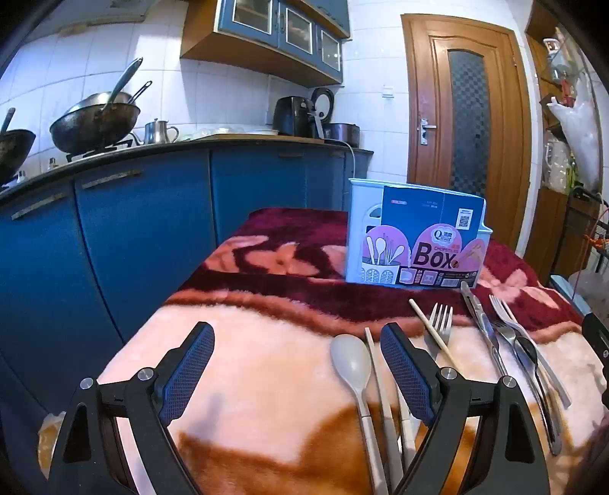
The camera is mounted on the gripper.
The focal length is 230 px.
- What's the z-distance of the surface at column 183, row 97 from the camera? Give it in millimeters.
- Roughly 825 millimeters.
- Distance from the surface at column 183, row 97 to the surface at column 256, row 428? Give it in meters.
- Roughly 1.252 meters.
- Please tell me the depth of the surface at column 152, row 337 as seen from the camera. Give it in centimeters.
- Roughly 17.4 centimeters.
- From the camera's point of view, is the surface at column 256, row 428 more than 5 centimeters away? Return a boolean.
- True
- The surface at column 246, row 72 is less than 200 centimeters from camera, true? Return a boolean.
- True
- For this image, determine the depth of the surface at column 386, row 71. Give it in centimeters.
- Roughly 113.7 centimeters.
